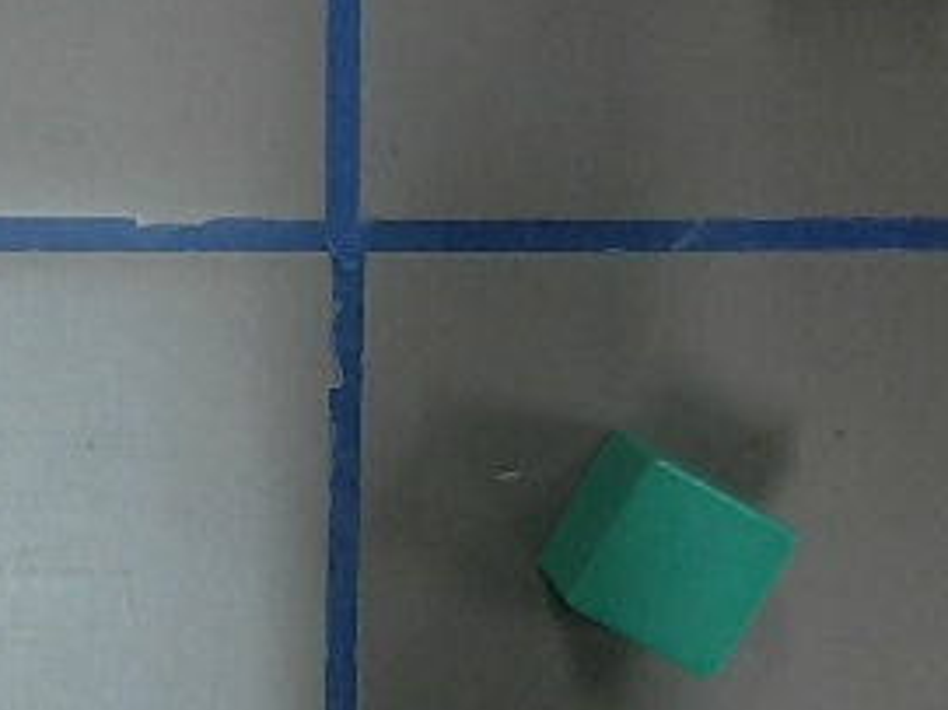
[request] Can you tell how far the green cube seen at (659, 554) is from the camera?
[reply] The green cube seen at (659, 554) sits about 452 millimetres away.
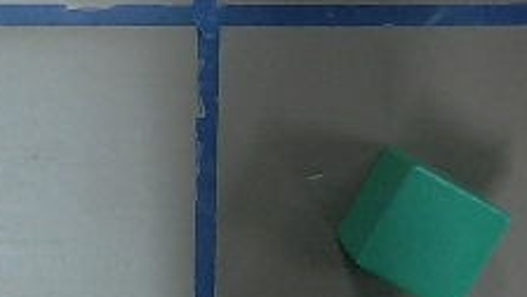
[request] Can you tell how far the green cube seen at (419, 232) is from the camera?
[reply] The green cube seen at (419, 232) sits about 453 millimetres away.
